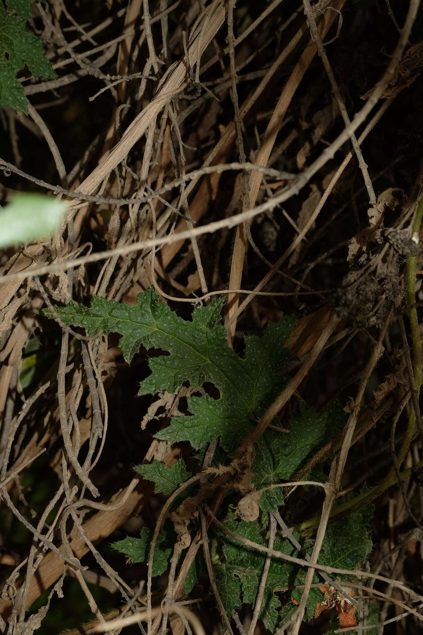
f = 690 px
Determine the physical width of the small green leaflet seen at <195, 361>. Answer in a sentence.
The physical width of the small green leaflet seen at <195, 361> comes out to 7.1 cm.

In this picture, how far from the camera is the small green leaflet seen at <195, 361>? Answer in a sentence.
The distance from the camera to the small green leaflet seen at <195, 361> is 32.3 cm.

